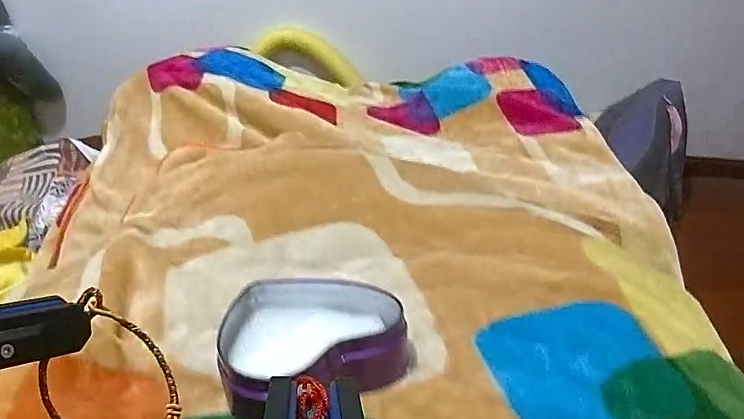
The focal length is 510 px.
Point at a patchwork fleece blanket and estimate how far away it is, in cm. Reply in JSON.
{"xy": [571, 384], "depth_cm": 22.8}
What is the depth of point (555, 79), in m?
0.695
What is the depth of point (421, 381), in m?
0.254
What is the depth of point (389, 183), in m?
0.413
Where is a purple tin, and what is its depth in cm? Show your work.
Pixel: (334, 313)
Opposite edges: (218, 366), (403, 308)
Size in pixels = √((403 - 218)² + (366 - 308)²) = 194 px
True size ≈ 10.0 cm
Distance from the camera = focal length · true size / size in pixels = 510 · 10.0 / 194 = 26.3 cm
